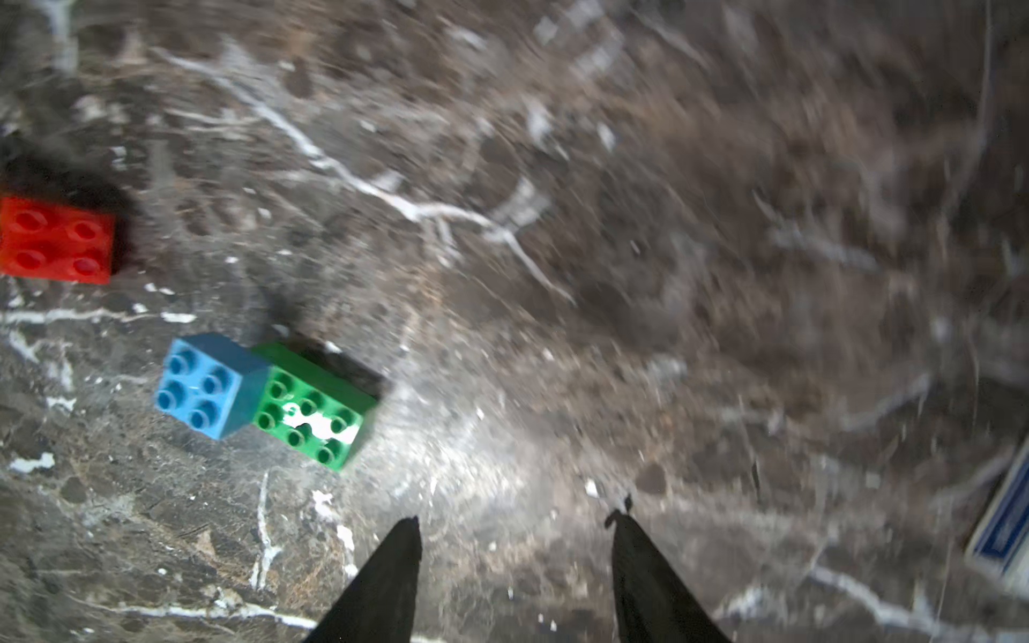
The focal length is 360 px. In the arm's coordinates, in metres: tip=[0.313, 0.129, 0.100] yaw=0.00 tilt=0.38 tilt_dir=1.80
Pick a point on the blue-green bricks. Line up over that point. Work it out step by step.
Blue-green bricks: at (254, 389)
Spot straight below the gripper: (527, 418)
Error right in the image ≈ -0.125 m
Error up in the image ≈ 0.018 m
Image right, in the arm's axes = (cos(yaw), sin(yaw)) = (cos(0.00), sin(0.00)) = (1.000, 0.000)
Image up, in the arm's axes = (-sin(yaw), cos(yaw)) = (0.000, 1.000)
Move = error right · image right + error up · image up = -0.125 · (1.000, 0.000) + 0.018 · (0.000, 1.000) = (-0.125, 0.018) m
New position = tip + move = (0.313, 0.129) + (-0.125, 0.018) = (0.188, 0.147) m
Length of the move = √((-0.125)² + 0.018²) = 0.126 m
Lined up before moving (within 0.02 m)? 0.126 ≥ 0.02, so no
